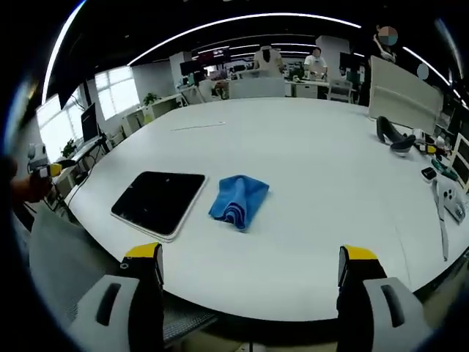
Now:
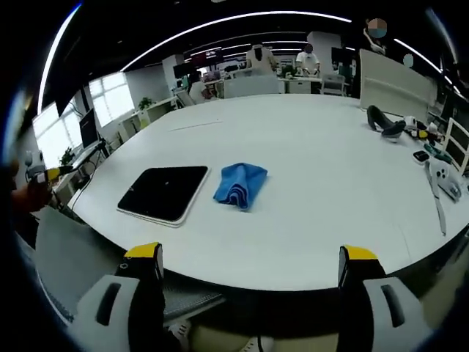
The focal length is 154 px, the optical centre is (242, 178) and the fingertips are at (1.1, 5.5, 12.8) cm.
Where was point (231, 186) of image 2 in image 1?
[229, 204]
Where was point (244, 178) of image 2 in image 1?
[243, 194]
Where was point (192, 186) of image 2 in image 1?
[187, 196]
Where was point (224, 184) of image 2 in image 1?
[222, 198]
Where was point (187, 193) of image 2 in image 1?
[182, 204]
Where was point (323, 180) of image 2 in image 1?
[329, 198]
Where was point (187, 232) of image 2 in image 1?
[180, 249]
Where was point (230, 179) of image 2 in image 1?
[228, 193]
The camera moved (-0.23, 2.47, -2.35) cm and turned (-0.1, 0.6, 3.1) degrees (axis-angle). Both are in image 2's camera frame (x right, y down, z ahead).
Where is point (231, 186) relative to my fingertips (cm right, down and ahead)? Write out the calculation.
Same point in image 1: (229, 204)
Lens distortion: small
Corrected for the turn = (229, 204) rotated by (0.1, -0.6, -3.1) degrees = (229, 204)
Disparity in y = 204 − 186 = 18 px
Pixels from centre = 204 − 178 = 26 px
Depth = (focal length × move down − pixels from centre × move ahead) / disparity = (154 × 2.47 − 26 × (-2.35)) / 18 = (380.38 − (-61.1)) / 18 = 441.48 / 18 = 24.5 cm
Right of the camera = (x − centre x) × depth / focal length = (231 − 242) × 24.5 / 154 = -1.8 cm
Down from the camera = (y − centre y) × depth / focal length = (186 − 178) × 24.5 / 154 = 1.3 cm
Offset = (right, down, depth) − fingertips = (-1.8, 1.3, 24.5) − (1.1, 5.5, 12.8) = (-2.9, -4.2, 11.7) cm
Between the fingers? no
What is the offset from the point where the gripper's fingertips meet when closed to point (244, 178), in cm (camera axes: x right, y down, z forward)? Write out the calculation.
Same point in image 1: (243, 194)
Lens distortion: small
Corrected for the turn = (243, 194) rotated by (0.1, -0.6, -3.1) degrees = (242, 194)
Disparity in y = 194 − 178 = 16 px
Pixels from centre = 194 − 178 = 16 px
Depth = (focal length × move down − pixels from centre × move ahead) / disparity = (154 × 2.47 − 16 × (-2.35)) / 16 = (380.38 − (-37.6)) / 16 = 417.98 / 16 = 26.1 cm
Right of the camera = (x − centre x) × depth / focal length = (244 − 242) × 26.1 / 154 = 0.3 cm
Down from the camera = (y − centre y) × depth / focal length = (178 − 178) × 26.1 / 154 = 0.0 cm
Offset = (right, down, depth) − fingertips = (0.3, 0.0, 26.1) − (1.1, 5.5, 12.8) = (-0.8, -5.5, 13.3) cm
Between the fingers? no
